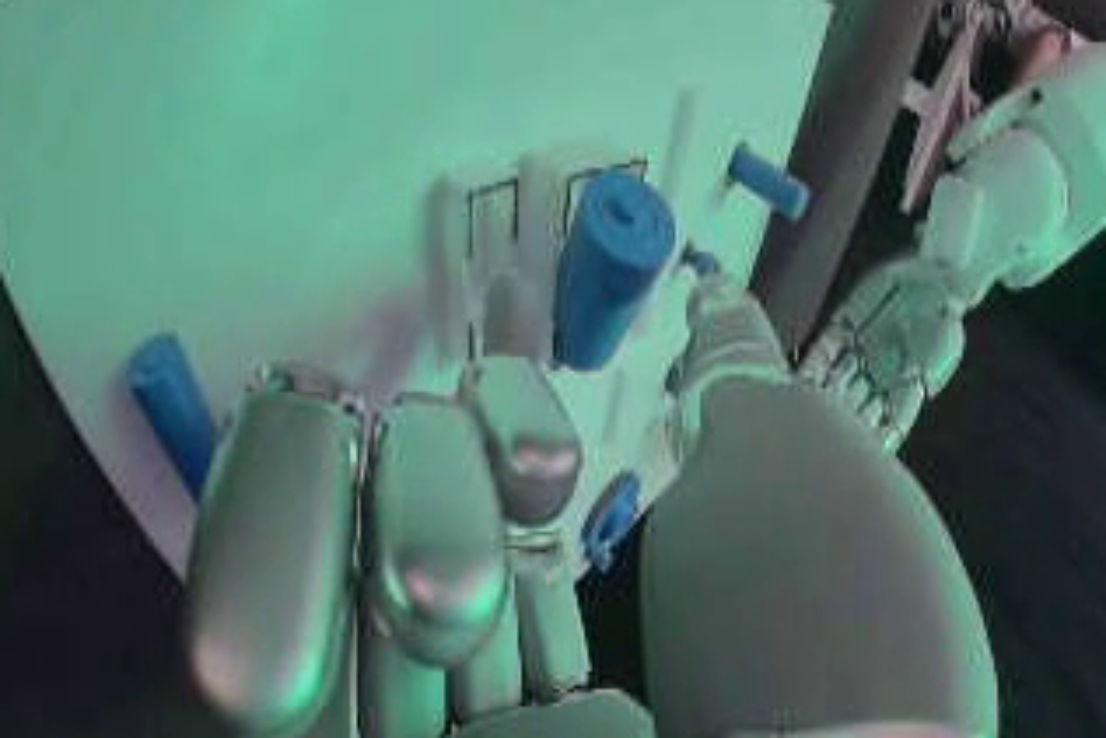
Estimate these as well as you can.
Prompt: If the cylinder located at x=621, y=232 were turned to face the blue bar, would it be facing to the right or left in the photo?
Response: left

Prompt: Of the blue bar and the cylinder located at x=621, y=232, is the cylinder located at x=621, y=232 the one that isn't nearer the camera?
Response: yes

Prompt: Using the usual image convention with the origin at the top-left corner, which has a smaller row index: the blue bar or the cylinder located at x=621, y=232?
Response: the cylinder

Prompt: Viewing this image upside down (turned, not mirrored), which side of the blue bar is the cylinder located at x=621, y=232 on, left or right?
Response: left

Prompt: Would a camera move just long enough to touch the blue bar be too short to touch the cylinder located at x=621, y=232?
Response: yes

